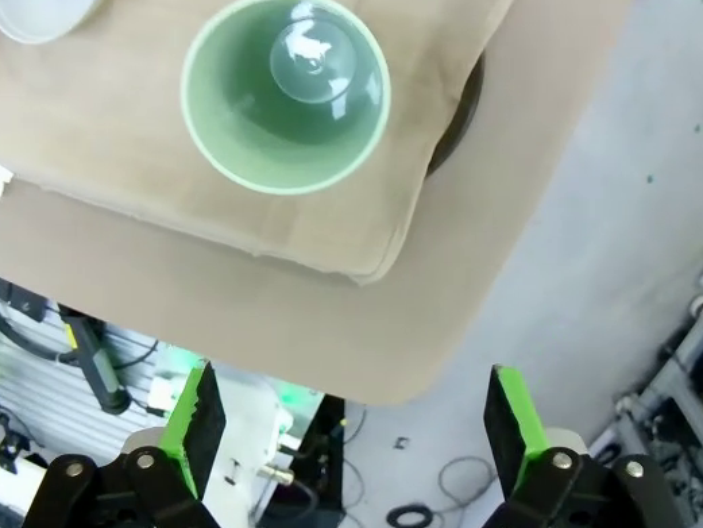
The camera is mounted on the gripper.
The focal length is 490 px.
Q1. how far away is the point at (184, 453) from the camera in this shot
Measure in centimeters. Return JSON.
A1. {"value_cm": 10.6}

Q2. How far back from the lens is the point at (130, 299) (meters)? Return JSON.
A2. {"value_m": 0.440}

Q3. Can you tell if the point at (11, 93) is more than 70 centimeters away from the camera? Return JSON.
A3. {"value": false}

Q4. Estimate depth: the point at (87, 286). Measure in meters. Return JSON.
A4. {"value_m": 0.435}

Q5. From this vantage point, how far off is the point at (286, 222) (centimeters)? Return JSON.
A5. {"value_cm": 37.8}

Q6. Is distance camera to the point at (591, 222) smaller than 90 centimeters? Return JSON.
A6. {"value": false}

